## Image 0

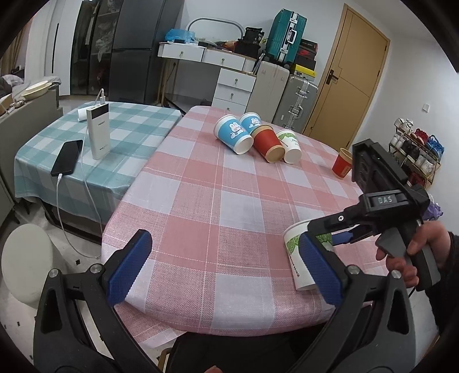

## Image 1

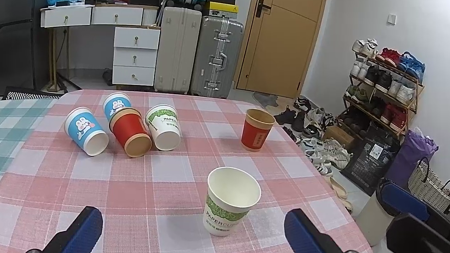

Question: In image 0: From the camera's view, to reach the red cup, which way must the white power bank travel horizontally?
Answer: right

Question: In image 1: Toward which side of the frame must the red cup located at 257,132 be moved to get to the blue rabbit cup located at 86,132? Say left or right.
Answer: left

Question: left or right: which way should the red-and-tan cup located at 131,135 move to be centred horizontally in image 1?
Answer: right

